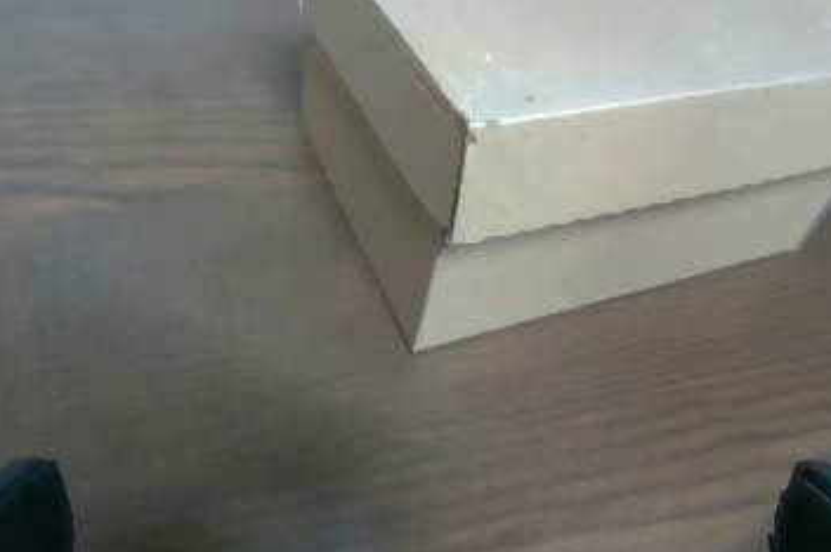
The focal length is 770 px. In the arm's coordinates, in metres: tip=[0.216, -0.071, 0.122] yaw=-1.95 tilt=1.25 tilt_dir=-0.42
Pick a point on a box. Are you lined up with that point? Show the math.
Box: at (607, 90)
Going straight down, the gripper lands: below the picture
Offset right in the picture ≈ 0.059 m
Offset up in the picture ≈ 0.142 m
Picture right, in the arm's axes = (cos(yaw), sin(yaw)) = (cos(-1.95), sin(-1.95)) = (-0.370, -0.929)
Picture up, in the arm's axes = (-sin(yaw), cos(yaw)) = (0.929, -0.370)
Move = offset right × picture right + offset up × picture up = 0.059 × (-0.370, -0.929) + 0.142 × (0.929, -0.370) = (0.110, -0.107) m
Target = tip + move = (0.216, -0.071) + (0.110, -0.107) = (0.326, -0.178) m
Length of the move = √(0.110² + (-0.107)²) = 0.153 m
Lined up (within 0.02 m)? 0.153 ≥ 0.02, so no
